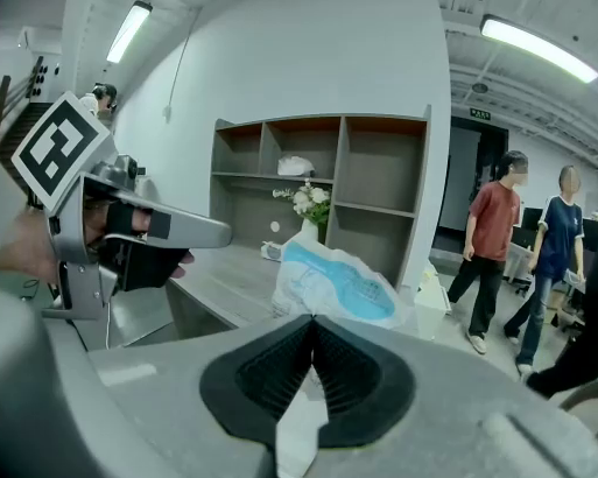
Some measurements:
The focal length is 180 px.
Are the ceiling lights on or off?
They are on.
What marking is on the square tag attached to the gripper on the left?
It has a blocky black-and-white pattern, like a printed tracking marker.
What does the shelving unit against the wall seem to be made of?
It seems to be made of wood or a wood-like board with a greyish finish.
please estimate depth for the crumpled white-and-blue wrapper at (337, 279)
5.0 inches.
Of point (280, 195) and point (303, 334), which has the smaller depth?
Point (303, 334).
